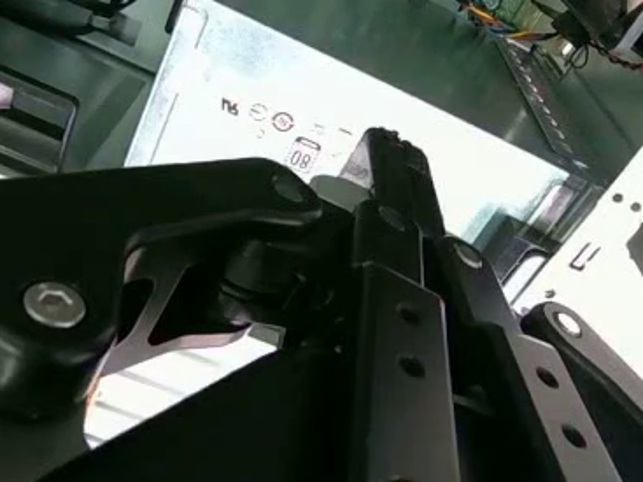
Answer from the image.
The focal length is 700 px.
[INFO] camera depth of pixel column 531, row 367: 9.2 cm
[INFO] depth at pixel column 440, row 27: 30.6 cm
[INFO] est. distance pixel column 412, row 325 to pixel column 63, row 435: 4.4 cm
[INFO] pixel column 58, row 318 depth from viewpoint: 7.3 cm
[INFO] pixel column 412, row 325 distance from lens: 9.1 cm
[INFO] range to pixel column 63, row 435: 7.4 cm
[INFO] distance camera to pixel column 279, row 404: 8.1 cm
